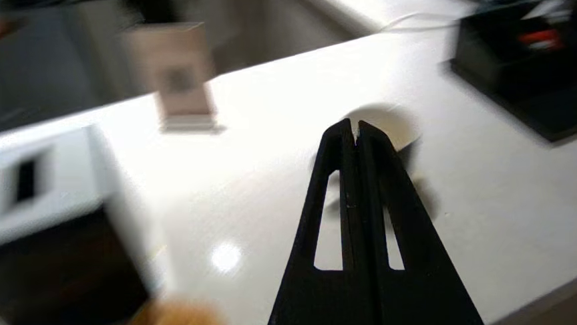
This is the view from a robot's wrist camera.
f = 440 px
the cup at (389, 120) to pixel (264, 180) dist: 187 millimeters.
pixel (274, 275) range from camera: 467 millimeters.
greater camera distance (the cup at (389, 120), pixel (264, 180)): Pixel (264, 180).
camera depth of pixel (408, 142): 469 millimeters.
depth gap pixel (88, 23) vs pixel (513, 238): 1069 millimeters.
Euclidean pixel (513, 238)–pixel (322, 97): 364 millimeters.
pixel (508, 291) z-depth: 419 millimeters.
